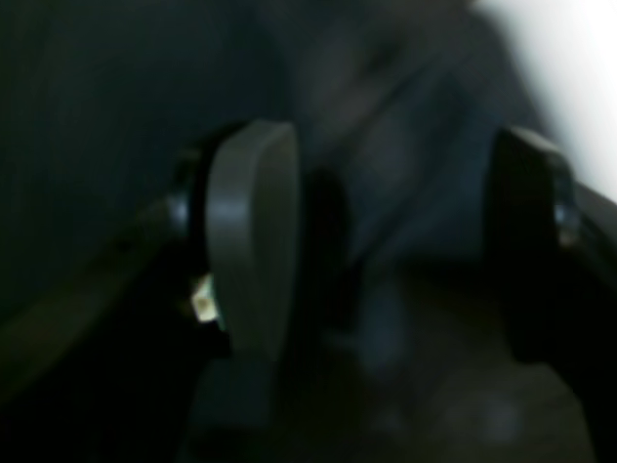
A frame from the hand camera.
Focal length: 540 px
Input: How far off is pixel column 461, row 132 from whoever took this picture (centimeters)?
Output: approximately 16.1 centimetres
Input: whats closer to the camera pixel column 583, row 28 or pixel column 193, row 450
Output: pixel column 583, row 28
Input: Tell me the distance from the camera to pixel column 257, row 409. (Unit: centimeters)
Output: approximately 19.3 centimetres
Input: I'd like to know the distance between pixel column 193, row 450 and pixel column 461, row 132. (Unit: centimeters)
Output: approximately 14.6 centimetres
Input: From the camera, how far is pixel column 247, row 435 (centimeters)?
Output: approximately 19.5 centimetres
Input: How much is the distance from pixel column 247, row 435 to pixel column 257, row 409 (centimeters)?
Output: approximately 1.0 centimetres
Input: Is pixel column 351, row 330 at less than 10 centimetres from the camera? Return a boolean.
Output: false
Input: For the log: distance between pixel column 386, row 409 and pixel column 351, row 330 (centimeters)?
Output: approximately 2.9 centimetres
